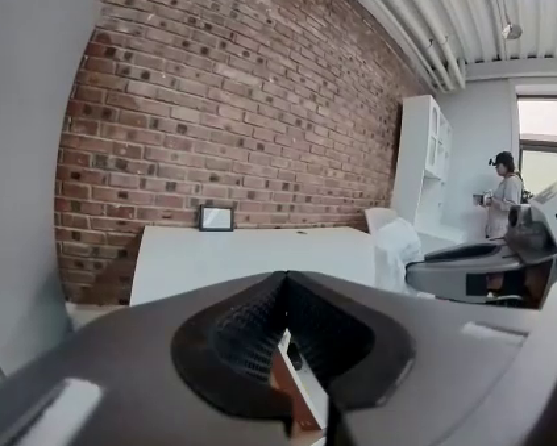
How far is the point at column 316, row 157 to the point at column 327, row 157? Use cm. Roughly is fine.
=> 9
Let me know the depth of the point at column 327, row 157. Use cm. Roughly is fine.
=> 116
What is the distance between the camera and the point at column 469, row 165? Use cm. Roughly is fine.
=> 194
